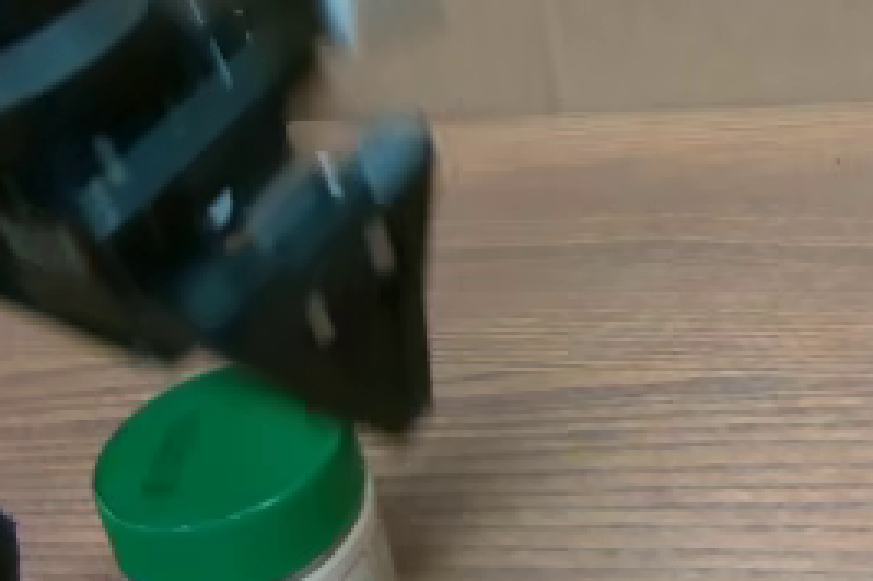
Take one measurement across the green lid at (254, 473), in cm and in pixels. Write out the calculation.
Physical span ≈ 6.1 cm
Endpoints: (106, 523), (356, 440)
Apparent span = √((356 − 106)² + (523 − 440)²) = 263 px
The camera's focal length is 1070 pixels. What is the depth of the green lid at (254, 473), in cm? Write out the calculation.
Distance = focal length × physical span ÷ apparent span = 1070 × 6.1 ÷ 263 = 24.8 cm
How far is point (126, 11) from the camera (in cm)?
21.8
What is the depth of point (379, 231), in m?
0.232
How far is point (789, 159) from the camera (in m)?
0.565
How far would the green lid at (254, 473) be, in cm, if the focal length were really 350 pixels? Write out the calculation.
Distance = focal length × physical span ÷ apparent span = 350 × 6.1 ÷ 263 = 8.1 cm
